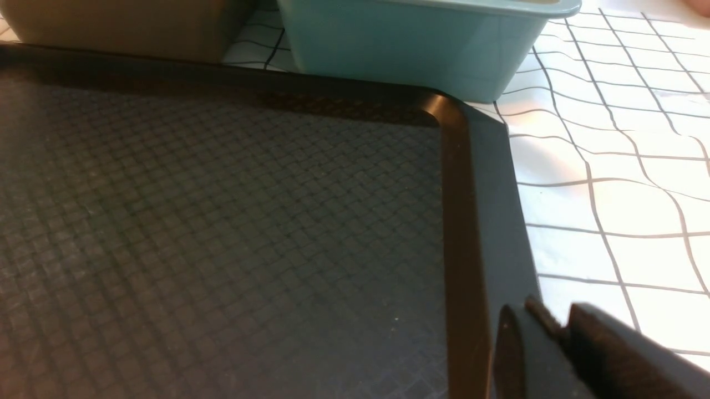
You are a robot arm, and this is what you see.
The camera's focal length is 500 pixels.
<question>Please report the distance between the lens and the surface at (x=341, y=310).
A) 55.2 cm
B) 25.2 cm</question>
<answer>B)</answer>
<question>please estimate depth for the surface at (x=157, y=143)
A) 58.7 cm
B) 19.9 cm
C) 34.2 cm
D) 11.6 cm</question>
<answer>C)</answer>
<question>Which of these is closer to the viewer: the surface at (x=46, y=265) or the surface at (x=275, y=194)?
A) the surface at (x=46, y=265)
B) the surface at (x=275, y=194)</question>
<answer>A)</answer>
<question>Where along the depth axis is the surface at (x=552, y=295), counting from the camera?
A) 26.7 cm
B) 76.9 cm
C) 45.3 cm
D) 15.7 cm</question>
<answer>A)</answer>
<question>Is the surface at (x=618, y=200) or the surface at (x=457, y=84) the nearer one?
A) the surface at (x=618, y=200)
B) the surface at (x=457, y=84)</question>
<answer>A)</answer>
<question>Report the point-to-point distance between the surface at (x=552, y=295) and the surface at (x=618, y=200).
A) 4.3 cm
B) 2.0 cm
C) 9.3 cm
D) 0.9 cm</question>
<answer>C)</answer>
<question>Give me the direct distance from the surface at (x=457, y=84) to the surface at (x=341, y=310).
A) 22.5 cm
B) 13.8 cm</question>
<answer>A)</answer>
